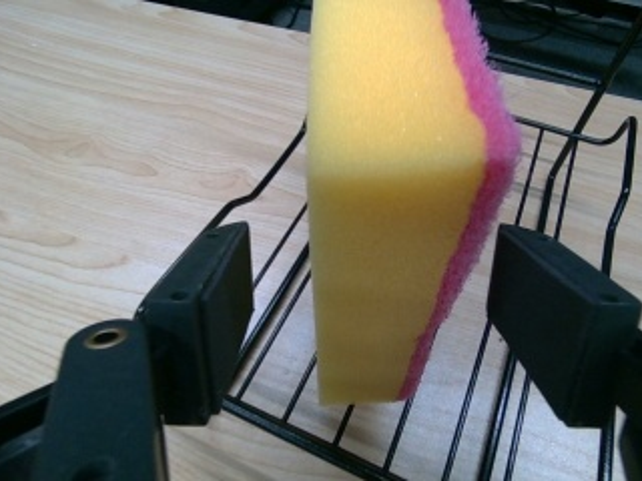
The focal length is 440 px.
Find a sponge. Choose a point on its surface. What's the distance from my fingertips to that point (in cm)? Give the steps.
Where the fingertips would meet: at (370, 265), depth ≈ 11.2 cm
Sponge: at (394, 201), depth ≈ 6.6 cm
Ahead = object depth - fingertip depth = 6.6 - 11.2 = -4.6 cm
Right of the fingertips ≈ 0.0 cm
Down from the fingertips ≈ -1.2 cm
Total distance = √(ahead² + right² + down²) = √((-4.6)² + 0.0² + (-1.2)²) = 4.8 cm
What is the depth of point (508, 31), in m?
1.548
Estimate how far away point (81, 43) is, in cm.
34.5
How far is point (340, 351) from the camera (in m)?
0.111
